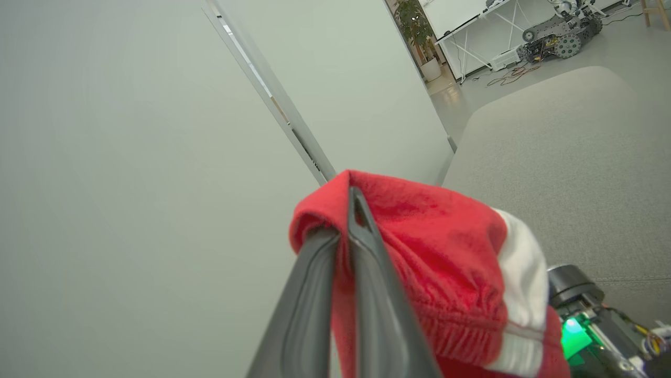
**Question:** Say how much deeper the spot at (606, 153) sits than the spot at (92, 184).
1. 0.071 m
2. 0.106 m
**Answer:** 2.

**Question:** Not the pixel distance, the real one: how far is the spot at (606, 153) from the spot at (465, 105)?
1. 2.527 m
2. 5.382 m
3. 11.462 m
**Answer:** 1.

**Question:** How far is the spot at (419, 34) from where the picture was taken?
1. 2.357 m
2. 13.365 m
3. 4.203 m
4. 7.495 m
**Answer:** 3.

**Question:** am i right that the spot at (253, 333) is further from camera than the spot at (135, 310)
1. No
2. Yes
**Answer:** 2.

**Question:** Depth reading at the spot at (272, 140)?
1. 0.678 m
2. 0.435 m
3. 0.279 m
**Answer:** 1.

